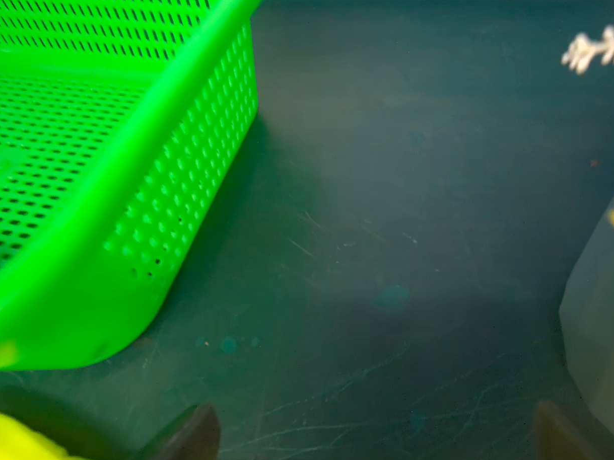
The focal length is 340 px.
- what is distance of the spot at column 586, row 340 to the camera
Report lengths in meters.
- Somewhere near 0.131 m.
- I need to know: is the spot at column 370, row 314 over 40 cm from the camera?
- nope
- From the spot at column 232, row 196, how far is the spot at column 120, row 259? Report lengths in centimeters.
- Roughly 9.1 cm in a straight line.
